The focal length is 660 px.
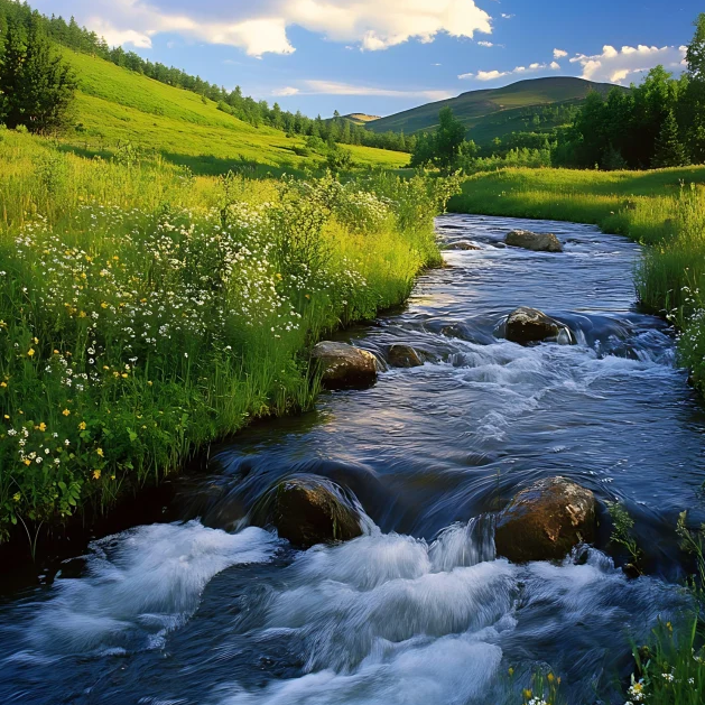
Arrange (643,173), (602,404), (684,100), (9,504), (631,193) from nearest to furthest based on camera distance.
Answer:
(9,504) < (602,404) < (631,193) < (643,173) < (684,100)

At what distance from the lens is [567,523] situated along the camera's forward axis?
540cm

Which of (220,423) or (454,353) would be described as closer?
(220,423)

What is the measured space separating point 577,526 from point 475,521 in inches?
32.9

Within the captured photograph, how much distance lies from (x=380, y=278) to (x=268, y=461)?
23.5 feet

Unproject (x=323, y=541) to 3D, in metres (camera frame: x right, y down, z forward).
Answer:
(-0.25, 1.62, 5.79)

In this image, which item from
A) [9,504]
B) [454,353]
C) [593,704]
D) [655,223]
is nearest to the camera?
[593,704]

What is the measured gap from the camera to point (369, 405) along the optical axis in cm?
866

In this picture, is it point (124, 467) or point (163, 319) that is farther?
point (163, 319)

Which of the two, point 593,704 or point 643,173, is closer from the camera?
point 593,704

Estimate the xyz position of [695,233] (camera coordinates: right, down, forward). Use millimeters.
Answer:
(7058, -2444, 13385)

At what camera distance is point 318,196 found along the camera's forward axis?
46.7 ft

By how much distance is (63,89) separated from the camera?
70260mm

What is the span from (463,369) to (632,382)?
94.5 inches

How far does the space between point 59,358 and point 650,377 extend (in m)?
7.78

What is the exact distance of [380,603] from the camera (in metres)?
4.95

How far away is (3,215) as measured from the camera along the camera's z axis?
34.3 ft

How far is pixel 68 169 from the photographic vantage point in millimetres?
14220

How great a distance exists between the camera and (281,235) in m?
11.4

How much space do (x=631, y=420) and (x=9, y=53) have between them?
77.3 metres

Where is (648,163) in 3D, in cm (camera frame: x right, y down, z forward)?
(2996, -1916, 6558)

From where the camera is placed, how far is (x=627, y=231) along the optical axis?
2606 cm

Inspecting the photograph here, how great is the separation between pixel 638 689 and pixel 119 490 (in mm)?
4728
